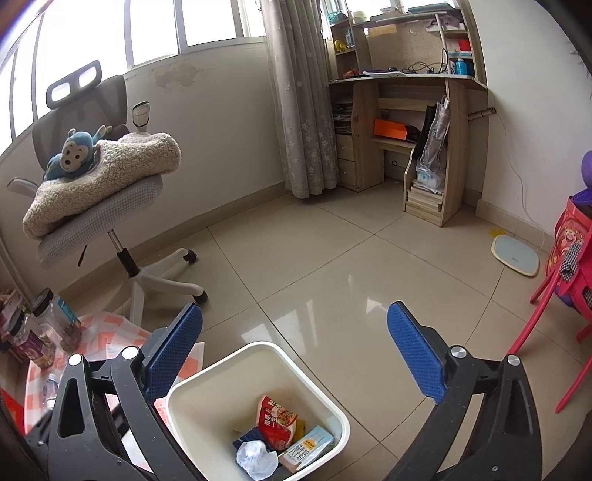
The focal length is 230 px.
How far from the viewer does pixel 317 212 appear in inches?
49.41

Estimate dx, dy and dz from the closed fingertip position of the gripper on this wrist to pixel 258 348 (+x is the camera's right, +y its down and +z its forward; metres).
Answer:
(-0.062, 0.137, 0.212)

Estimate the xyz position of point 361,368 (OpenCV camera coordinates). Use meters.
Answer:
(0.176, 0.338, 0.526)

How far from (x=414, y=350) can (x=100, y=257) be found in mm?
1544

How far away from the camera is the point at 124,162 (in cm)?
43.2

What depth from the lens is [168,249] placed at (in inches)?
47.21

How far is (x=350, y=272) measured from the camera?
2.738 ft

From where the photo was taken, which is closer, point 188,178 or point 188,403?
point 188,403

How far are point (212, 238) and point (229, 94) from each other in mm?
850

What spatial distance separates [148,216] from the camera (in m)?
1.121

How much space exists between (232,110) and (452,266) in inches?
54.00

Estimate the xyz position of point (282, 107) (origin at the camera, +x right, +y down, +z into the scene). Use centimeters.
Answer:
(-7.1, -71.2, 105.5)

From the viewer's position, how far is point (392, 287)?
0.736 meters

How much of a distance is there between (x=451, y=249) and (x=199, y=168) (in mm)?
1363

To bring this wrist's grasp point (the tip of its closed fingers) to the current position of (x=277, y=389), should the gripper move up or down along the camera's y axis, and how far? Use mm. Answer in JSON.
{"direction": "down", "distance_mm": 254}

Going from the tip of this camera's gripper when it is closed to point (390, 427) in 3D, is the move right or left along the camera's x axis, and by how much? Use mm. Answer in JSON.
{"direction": "right", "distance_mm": 222}

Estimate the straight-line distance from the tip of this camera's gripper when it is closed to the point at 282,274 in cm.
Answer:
76.4

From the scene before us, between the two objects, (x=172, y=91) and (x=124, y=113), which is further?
(x=172, y=91)

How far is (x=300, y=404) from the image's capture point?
39.9cm

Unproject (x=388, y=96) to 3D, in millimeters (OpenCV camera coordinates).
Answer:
(584, -922, 1145)

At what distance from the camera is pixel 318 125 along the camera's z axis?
116.0 centimetres

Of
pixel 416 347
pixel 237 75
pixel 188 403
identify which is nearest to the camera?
pixel 416 347

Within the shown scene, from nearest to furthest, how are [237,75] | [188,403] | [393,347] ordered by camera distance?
[188,403], [393,347], [237,75]

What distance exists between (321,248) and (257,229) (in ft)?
1.292

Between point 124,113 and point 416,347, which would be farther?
point 124,113

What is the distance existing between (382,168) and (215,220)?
3.825ft

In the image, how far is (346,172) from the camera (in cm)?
137.9
